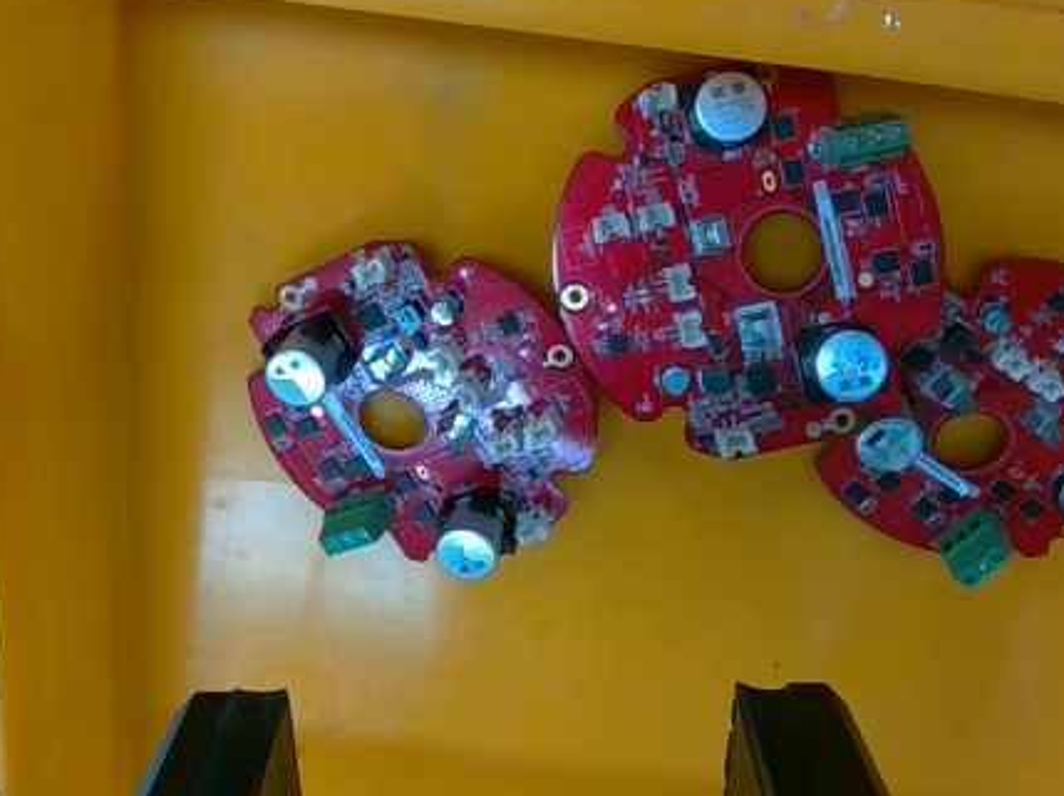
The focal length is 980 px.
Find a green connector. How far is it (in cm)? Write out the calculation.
Pixel: (978, 544)
Edge pixels: (949, 566), (1003, 526)
Span in pixels = √((1003 − 949)² + (566 − 526)²) = 67 px
Physical span ≈ 1.8 cm
Depth = focal length × physical span ÷ span in pixels = 980 × 1.8 ÷ 67 = 26.3 cm
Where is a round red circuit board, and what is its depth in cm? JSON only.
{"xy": [1062, 368], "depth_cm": 23.9}
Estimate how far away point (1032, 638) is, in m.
0.285
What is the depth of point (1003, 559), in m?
0.256
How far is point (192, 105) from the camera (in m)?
0.238
